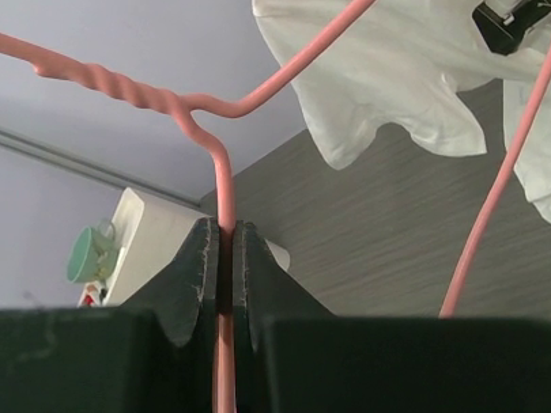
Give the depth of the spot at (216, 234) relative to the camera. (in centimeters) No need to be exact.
13 centimeters
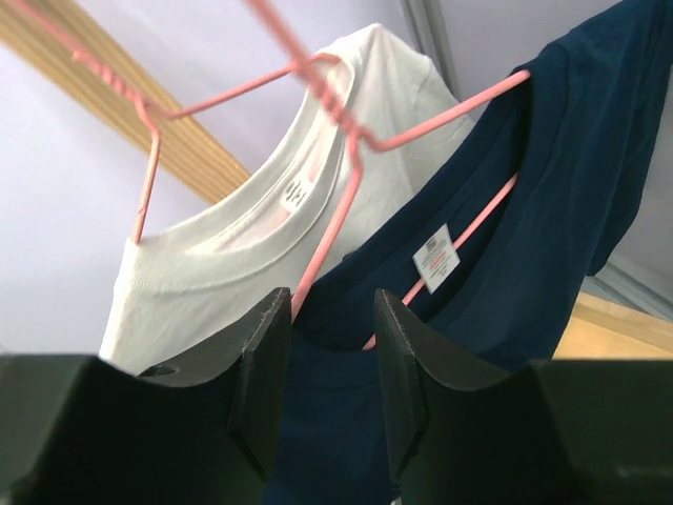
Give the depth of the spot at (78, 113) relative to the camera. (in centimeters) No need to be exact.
37 centimeters
